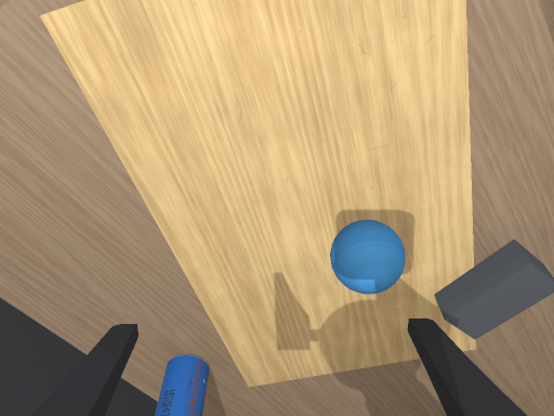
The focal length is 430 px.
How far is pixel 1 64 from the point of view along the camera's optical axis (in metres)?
0.324

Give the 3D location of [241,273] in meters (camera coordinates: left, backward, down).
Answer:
(0.037, -0.444, 0.068)

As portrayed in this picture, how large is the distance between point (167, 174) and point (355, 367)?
0.343m

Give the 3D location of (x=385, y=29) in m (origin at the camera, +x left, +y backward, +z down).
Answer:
(-0.078, -0.306, -0.128)

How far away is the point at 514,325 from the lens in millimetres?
495

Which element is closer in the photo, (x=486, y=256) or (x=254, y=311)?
(x=486, y=256)

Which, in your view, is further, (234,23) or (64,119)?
(64,119)

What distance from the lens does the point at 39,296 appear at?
1.537 feet

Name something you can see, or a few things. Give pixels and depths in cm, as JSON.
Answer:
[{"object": "ball", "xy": [368, 257], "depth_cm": 35.3}, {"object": "block", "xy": [495, 290], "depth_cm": 41.0}]

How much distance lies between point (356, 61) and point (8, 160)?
1.007ft

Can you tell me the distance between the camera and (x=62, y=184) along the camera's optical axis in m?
0.386

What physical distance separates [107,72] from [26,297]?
11.38 inches

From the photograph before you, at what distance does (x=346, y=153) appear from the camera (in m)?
0.363

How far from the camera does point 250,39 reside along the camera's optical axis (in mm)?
310

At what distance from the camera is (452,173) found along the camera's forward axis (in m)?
0.375

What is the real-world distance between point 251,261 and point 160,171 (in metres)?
0.130

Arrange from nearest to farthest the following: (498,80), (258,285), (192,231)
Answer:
(498,80), (192,231), (258,285)

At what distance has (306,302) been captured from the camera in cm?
46.9
